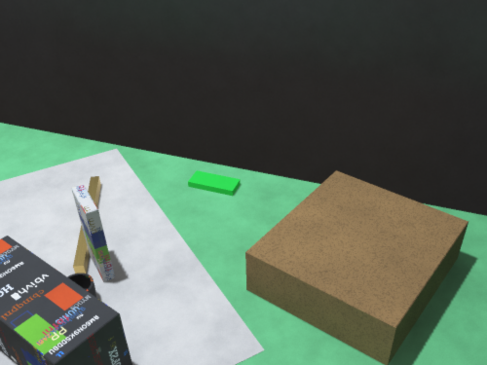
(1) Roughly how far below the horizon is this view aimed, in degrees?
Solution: 35°
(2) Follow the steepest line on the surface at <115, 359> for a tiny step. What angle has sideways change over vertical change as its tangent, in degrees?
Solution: 0°
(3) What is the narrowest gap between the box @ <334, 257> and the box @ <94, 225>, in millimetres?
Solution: 146 millimeters
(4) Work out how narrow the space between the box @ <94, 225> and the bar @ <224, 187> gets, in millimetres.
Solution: 156 millimeters
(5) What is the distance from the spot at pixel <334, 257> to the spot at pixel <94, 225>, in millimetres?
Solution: 243 millimeters
